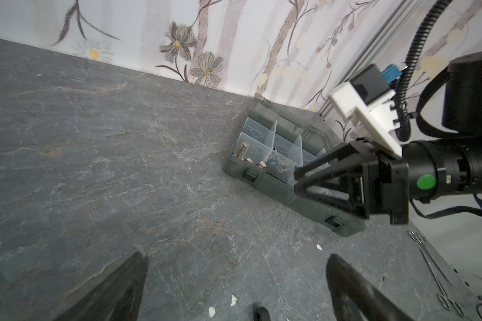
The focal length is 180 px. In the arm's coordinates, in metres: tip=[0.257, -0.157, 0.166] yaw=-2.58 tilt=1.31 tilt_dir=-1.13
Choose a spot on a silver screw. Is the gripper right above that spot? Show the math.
Silver screw: pixel (243, 147)
Where the gripper would land: (175, 311)
Offset right in the picture ≈ 0.067 m
Offset up in the picture ≈ 0.233 m
Picture right, in the arm's axes = (cos(yaw), sin(yaw)) = (cos(-2.58), sin(-2.58)) = (-0.846, -0.533)
Picture up, in the arm's axes = (-sin(yaw), cos(yaw)) = (0.533, -0.846)
Move = offset right × picture right + offset up × picture up = 0.067 × (-0.846, -0.533) + 0.233 × (0.533, -0.846) = (0.068, -0.233) m
Target = tip + move = (0.257, -0.157) + (0.068, -0.233) = (0.325, -0.390) m
Length of the move = √(0.068² + (-0.233)²) = 0.243 m
Lined up (within 0.02 m)? 0.243 ≥ 0.02, so no
